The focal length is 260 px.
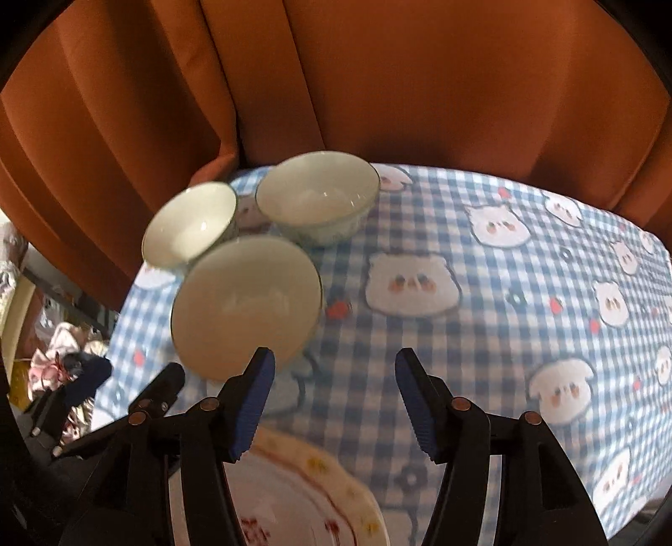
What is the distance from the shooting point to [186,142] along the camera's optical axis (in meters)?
0.366

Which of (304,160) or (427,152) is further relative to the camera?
(427,152)

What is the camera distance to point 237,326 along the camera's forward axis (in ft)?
0.712

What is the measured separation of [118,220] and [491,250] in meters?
0.691

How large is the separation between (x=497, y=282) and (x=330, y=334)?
0.194 m

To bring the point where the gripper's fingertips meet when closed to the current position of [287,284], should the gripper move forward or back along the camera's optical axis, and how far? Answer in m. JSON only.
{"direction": "forward", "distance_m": 0.081}

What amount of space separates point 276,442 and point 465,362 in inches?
6.98

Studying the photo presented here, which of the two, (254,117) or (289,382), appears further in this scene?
(254,117)

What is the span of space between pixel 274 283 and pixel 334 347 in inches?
3.12

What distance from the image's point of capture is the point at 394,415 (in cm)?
19.7

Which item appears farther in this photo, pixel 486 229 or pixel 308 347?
pixel 486 229

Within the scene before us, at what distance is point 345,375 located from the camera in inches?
8.62

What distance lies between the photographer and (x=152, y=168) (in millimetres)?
334

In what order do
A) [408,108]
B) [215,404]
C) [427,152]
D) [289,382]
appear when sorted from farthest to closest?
[427,152], [408,108], [289,382], [215,404]

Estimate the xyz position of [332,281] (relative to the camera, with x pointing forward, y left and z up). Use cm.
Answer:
(26.8, 0.2, 0.7)

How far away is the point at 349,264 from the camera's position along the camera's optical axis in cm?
27.7

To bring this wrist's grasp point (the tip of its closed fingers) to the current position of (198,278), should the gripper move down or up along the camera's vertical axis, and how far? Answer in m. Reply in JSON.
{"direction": "up", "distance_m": 0.045}

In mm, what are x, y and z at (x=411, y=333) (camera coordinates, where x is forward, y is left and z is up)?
(233, -73, -42)

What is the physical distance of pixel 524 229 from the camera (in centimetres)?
28.4

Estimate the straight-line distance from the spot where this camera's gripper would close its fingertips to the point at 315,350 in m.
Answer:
0.107

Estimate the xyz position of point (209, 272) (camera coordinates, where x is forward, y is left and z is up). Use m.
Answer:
(0.209, 0.109, 0.013)

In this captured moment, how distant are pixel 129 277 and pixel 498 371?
0.869 m

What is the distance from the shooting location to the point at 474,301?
0.792ft

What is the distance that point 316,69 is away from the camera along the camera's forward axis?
9.11 inches

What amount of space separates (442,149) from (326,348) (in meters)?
0.327

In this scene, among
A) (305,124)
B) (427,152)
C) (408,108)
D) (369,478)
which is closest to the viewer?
(369,478)

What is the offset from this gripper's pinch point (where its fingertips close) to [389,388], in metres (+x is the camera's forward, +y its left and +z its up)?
(0.080, -0.047, -0.051)
